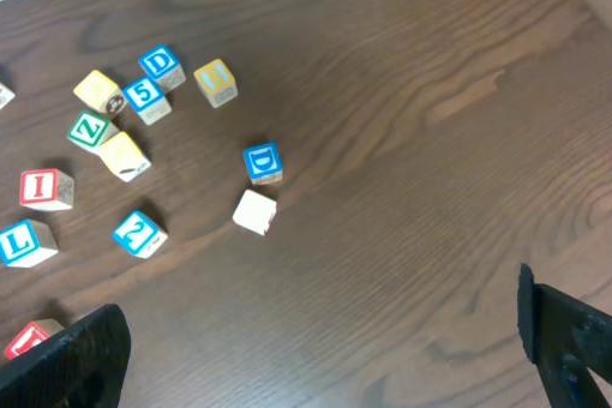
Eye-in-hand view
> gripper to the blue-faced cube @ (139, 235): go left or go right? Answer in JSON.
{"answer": "left"}
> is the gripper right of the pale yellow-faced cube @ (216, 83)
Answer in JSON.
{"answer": true}
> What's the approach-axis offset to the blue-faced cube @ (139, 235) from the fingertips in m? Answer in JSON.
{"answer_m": 0.223}
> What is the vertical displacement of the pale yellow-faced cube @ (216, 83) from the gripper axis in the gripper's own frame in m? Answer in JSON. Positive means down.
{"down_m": -0.007}
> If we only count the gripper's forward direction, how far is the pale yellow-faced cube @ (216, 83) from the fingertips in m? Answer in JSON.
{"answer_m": 0.327}
